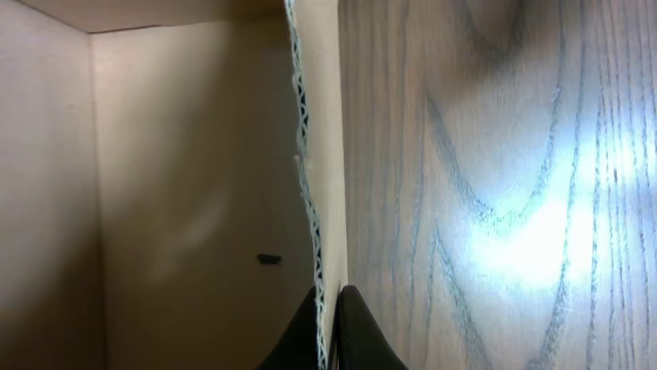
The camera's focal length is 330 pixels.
Query: Looking at this photo, what's the depth of the spot at pixel (237,69) (cm)?
Result: 15.8
Query: In this photo, does the spot at pixel (240,138) lie less than 20 cm from the point the shot was taken from?
Result: yes
Query: The spot at pixel (552,53) vs the spot at pixel (280,125): is the first one farther from the camera?
Result: yes
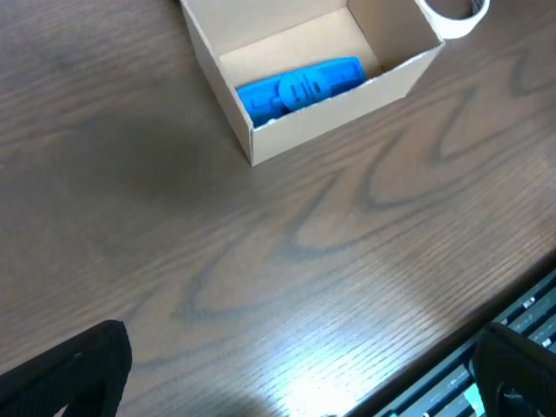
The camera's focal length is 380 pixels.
Query: Looking at this photo, what's the depth of the spot at pixel (17,392) (cm)?
Result: 6.3
Query: In this photo, does the spot at pixel (175,203) lie less than 60 cm from the point the shot was taken from?
Result: yes
Query: The spot at pixel (294,118) vs the spot at pixel (75,290): is the first one farther from the camera?
Result: no
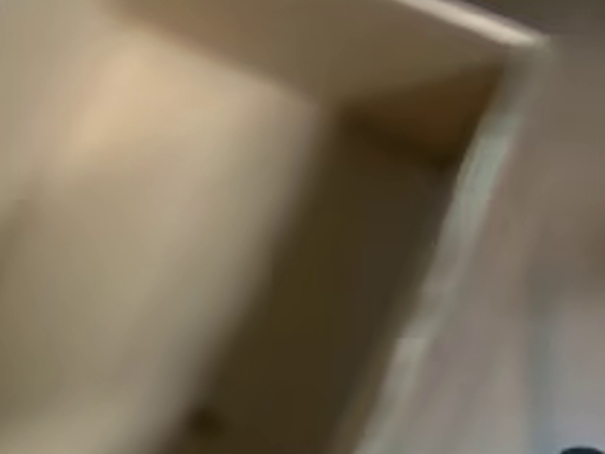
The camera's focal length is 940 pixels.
Query: Looking at this photo, what's the depth of the spot at pixel (288,261) (cm)?
Result: 32.9
Query: In this photo, does the spot at pixel (206,151) lie less than 15 cm from the point the shot was taken from?
Result: no
Query: The spot at pixel (261,195) vs the spot at pixel (505,114): is the first one farther from the camera?
Result: yes
